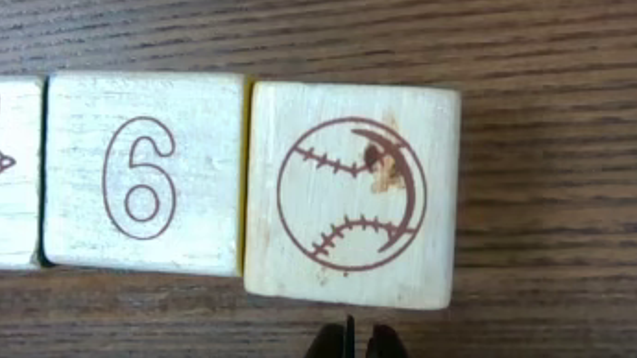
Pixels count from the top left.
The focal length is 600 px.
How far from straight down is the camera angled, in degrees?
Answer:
12
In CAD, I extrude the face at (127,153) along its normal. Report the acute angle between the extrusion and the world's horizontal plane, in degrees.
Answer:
88
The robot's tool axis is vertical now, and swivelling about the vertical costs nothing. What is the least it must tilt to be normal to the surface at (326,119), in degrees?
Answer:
1
